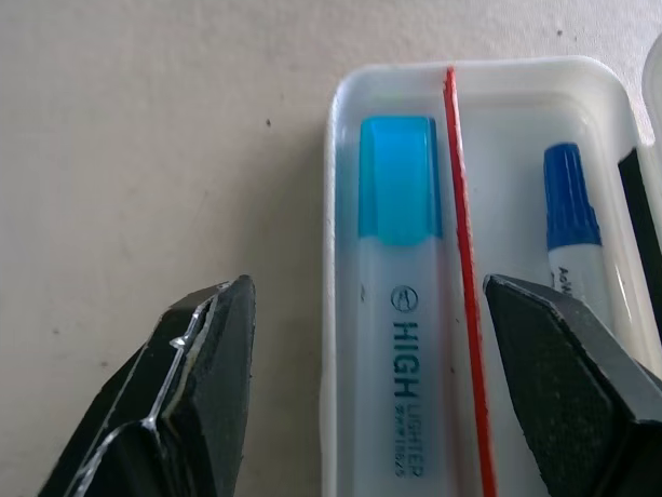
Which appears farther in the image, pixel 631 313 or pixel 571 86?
pixel 571 86

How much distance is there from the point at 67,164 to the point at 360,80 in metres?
0.106

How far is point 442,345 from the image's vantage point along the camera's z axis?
0.112 meters

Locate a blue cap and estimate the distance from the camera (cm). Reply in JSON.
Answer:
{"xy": [401, 180], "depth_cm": 12.1}

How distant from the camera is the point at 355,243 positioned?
12.0cm

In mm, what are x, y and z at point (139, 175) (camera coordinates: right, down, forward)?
(-65, -25, 142)

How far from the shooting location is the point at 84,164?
144 mm

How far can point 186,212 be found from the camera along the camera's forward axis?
13.6cm

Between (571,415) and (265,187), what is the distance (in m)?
0.102

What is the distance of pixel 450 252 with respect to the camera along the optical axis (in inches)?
4.73

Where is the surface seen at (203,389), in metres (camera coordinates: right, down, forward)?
(-0.019, 0.021, 0.064)

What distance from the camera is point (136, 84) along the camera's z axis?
0.153m

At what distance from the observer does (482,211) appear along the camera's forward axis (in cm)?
12.9

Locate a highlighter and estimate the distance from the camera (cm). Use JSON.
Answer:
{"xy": [401, 311], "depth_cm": 11.3}

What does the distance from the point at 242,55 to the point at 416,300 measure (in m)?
0.108

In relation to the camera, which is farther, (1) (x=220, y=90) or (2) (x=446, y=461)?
(1) (x=220, y=90)

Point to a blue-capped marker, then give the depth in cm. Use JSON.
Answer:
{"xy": [571, 210], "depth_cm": 11.6}

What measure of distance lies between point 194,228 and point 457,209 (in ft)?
0.264

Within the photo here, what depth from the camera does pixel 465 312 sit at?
0.381 ft

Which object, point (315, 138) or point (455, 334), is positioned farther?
point (315, 138)
